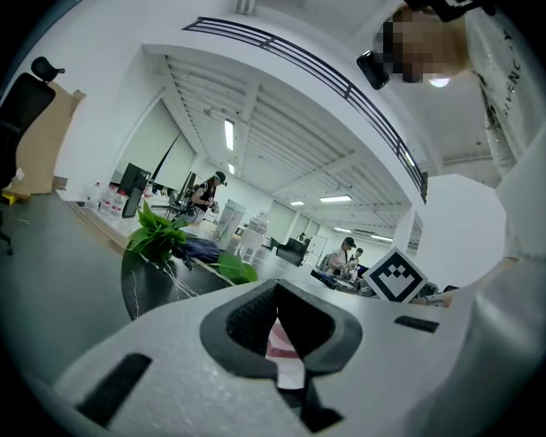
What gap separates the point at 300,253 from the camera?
203.8 cm

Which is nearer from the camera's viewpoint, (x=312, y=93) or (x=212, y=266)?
(x=212, y=266)

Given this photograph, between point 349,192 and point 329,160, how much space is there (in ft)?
4.147

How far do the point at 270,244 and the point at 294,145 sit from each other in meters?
4.108

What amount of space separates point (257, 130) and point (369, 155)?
7.254ft

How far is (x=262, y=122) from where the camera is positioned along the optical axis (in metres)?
2.264

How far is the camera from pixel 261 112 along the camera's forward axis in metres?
2.008

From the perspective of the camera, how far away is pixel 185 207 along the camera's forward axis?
6.123 feet

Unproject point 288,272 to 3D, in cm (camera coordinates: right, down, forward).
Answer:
(7.0, 25.1, 59.8)

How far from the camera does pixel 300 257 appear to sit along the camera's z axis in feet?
6.690

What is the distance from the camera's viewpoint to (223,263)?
320 millimetres

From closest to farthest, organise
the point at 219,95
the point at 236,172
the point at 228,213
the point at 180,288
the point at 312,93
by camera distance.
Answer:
the point at 180,288 < the point at 228,213 < the point at 312,93 < the point at 219,95 < the point at 236,172

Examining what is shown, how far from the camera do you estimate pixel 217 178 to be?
1.926m

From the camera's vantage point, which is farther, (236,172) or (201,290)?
(236,172)

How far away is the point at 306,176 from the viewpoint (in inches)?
138.73

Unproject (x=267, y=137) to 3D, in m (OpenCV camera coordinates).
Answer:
(-0.122, -1.787, 2.664)

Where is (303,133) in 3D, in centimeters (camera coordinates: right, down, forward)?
(54.8, -152.4, 209.5)

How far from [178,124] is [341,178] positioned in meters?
4.557

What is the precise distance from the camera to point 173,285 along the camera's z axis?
0.191 meters

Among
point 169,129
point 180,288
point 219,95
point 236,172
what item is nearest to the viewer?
point 180,288

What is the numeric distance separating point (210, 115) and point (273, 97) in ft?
4.246

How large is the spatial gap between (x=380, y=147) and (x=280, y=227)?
4.257m

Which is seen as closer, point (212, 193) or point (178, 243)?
point (178, 243)
